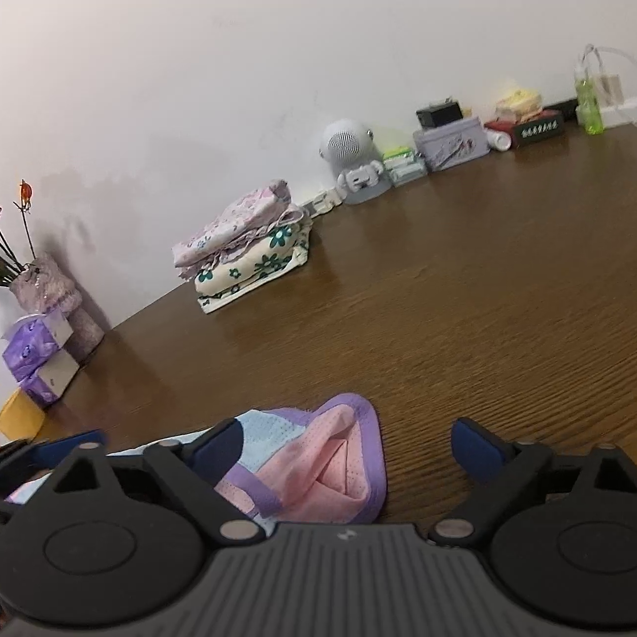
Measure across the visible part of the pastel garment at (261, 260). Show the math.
Actual size ≈ 16.1 cm
Edges: (199, 294), (308, 236)
Size in pixels = sqrt((308 - 199)^2 + (294 - 236)^2) = 123 px
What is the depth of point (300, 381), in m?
0.27
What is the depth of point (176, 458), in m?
0.08
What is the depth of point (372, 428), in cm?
19.2
